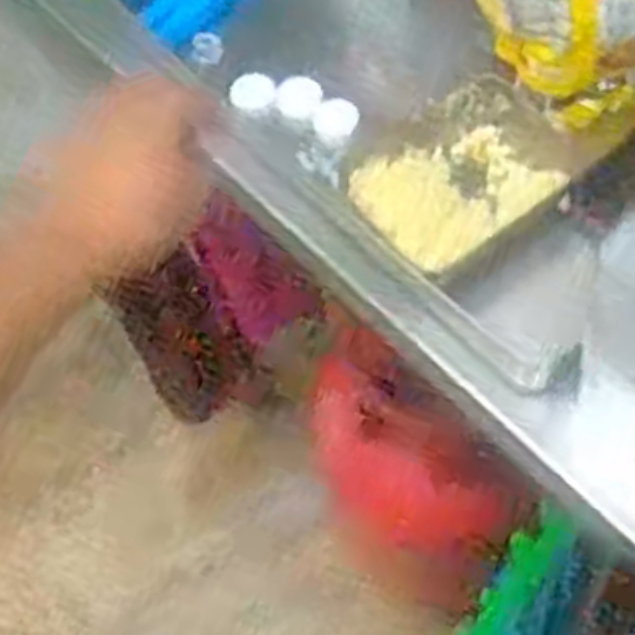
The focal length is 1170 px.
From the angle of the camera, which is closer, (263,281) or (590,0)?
(590,0)

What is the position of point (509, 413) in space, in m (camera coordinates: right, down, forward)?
(0.115, 0.058, 0.699)

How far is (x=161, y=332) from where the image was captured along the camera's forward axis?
1.462 metres

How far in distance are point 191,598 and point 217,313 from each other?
1.114 ft

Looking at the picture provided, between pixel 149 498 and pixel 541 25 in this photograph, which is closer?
pixel 541 25

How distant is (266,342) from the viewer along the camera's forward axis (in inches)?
57.07

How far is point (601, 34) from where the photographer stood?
0.667 m

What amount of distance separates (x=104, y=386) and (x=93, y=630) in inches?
11.28

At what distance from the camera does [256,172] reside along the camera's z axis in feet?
2.556

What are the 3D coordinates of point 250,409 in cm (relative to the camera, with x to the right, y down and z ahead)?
(-8.2, 11.1, 145.0)

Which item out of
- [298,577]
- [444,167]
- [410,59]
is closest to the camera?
[444,167]

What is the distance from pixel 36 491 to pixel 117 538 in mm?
114

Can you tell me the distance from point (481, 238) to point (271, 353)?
2.541 feet

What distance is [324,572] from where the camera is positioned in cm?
139.6

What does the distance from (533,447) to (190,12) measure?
1.265ft

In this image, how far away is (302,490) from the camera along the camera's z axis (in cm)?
142.4

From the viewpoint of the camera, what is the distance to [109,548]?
1.440 meters

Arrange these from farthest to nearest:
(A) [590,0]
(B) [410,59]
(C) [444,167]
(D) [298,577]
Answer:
(D) [298,577] > (B) [410,59] > (C) [444,167] > (A) [590,0]

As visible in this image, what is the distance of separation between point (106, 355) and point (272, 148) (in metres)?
0.741

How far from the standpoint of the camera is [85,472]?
1.458 meters

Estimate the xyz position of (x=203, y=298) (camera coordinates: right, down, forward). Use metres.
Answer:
(-0.141, -0.024, 1.456)

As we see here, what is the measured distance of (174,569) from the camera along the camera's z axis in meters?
1.429

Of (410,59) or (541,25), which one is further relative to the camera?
(410,59)
